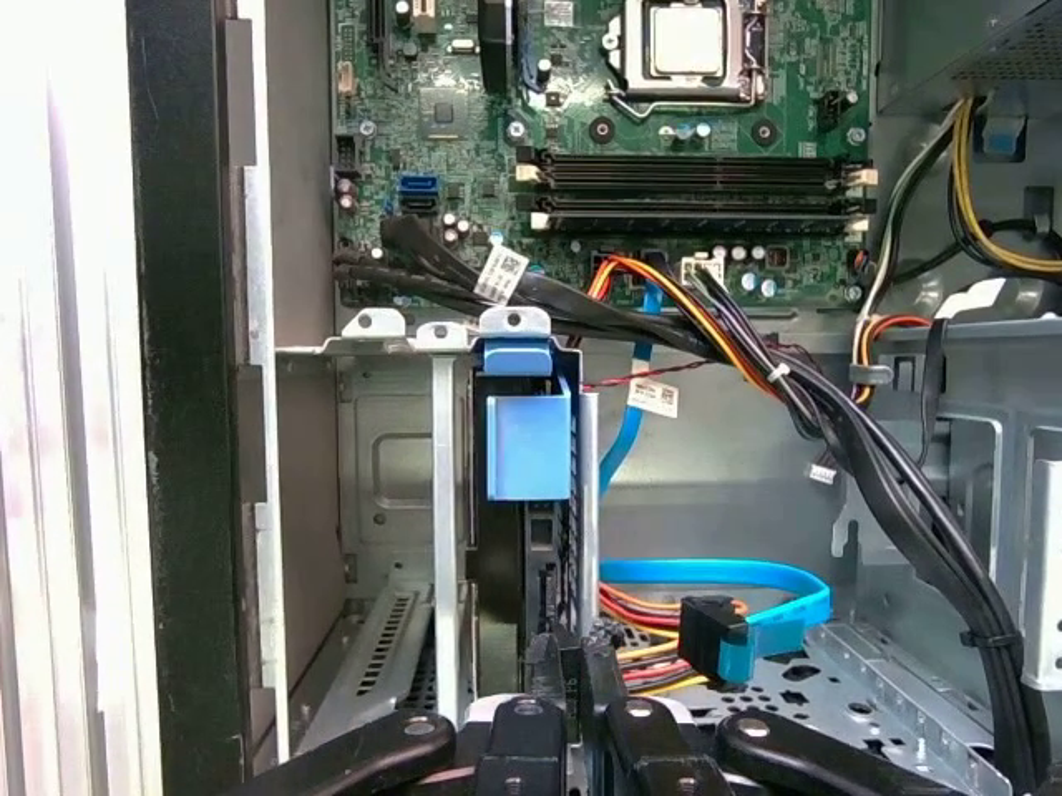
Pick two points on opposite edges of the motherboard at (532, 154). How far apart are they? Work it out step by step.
Real size ≈ 24.2 cm
Endpoints: (334, 154), (867, 154)
Apparent size = 867 − 334 = 533 px
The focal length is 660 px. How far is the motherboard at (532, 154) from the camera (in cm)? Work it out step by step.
Depth = focal length × real size ÷ apparent size = 660 × 24.2 ÷ 533 = 30.0 cm
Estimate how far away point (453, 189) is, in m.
0.292
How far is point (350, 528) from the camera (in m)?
0.314
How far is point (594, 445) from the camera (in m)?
0.176
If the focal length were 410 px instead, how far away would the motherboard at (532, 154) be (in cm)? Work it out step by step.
Depth = focal length × real size ÷ apparent size = 410 × 24.2 ÷ 533 = 18.6 cm
